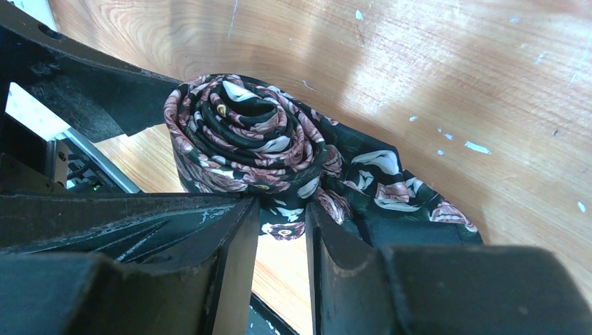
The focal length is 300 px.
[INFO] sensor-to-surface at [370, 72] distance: 12.7 centimetres
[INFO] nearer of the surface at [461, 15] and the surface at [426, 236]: the surface at [461, 15]
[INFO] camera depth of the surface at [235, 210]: 12.0 centimetres
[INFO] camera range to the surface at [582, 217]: 10.5 centimetres
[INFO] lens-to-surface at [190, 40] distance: 18.3 centimetres
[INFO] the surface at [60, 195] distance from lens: 9.7 centimetres
